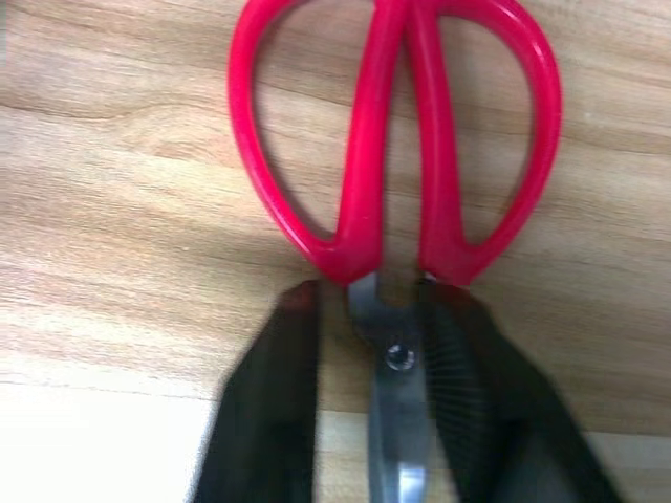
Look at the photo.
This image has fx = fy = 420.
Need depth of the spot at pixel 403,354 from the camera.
0.102 m.
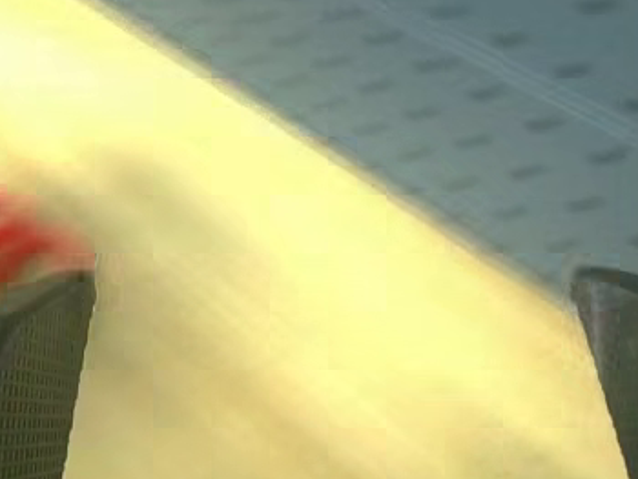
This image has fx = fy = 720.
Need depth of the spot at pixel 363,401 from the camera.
0.283 m.
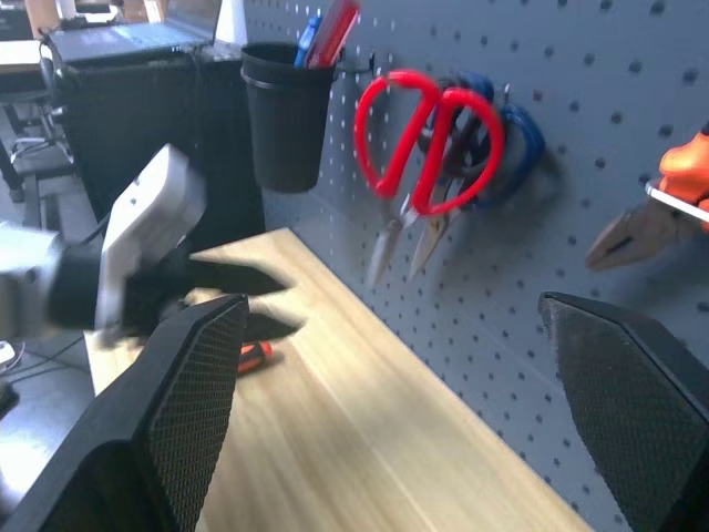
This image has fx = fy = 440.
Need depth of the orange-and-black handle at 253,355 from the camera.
0.436 m.
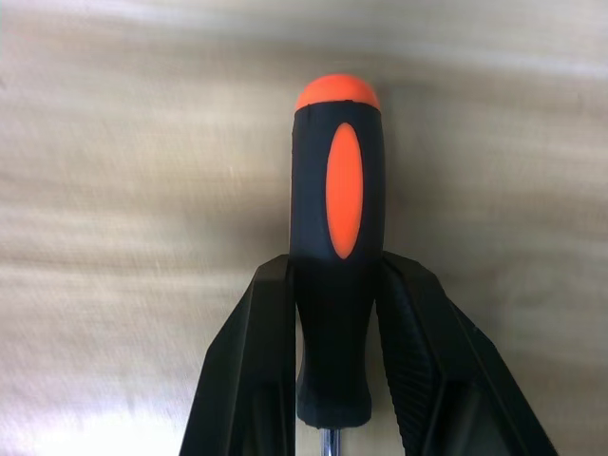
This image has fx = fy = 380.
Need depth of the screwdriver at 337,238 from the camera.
0.084 m.
